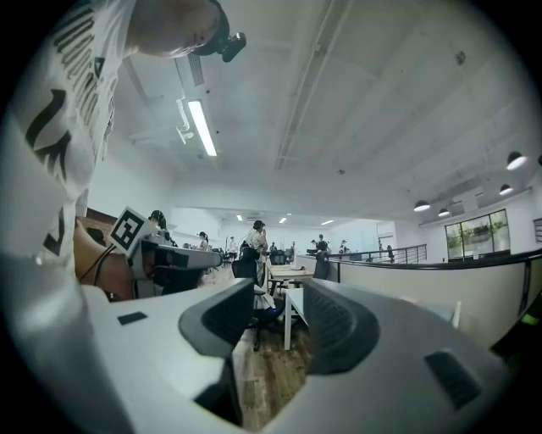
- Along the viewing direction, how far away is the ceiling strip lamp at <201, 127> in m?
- Roughly 1.54 m from the viewpoint.
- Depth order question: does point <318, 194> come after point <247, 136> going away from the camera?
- Yes
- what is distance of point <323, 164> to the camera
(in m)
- Depth: 3.53 m.
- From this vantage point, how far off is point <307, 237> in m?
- I'd say 5.41 m.
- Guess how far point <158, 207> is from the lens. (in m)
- Somewhere near 2.53 m.
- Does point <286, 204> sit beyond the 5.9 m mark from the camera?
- No
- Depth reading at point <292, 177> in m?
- 3.57 m from the camera.
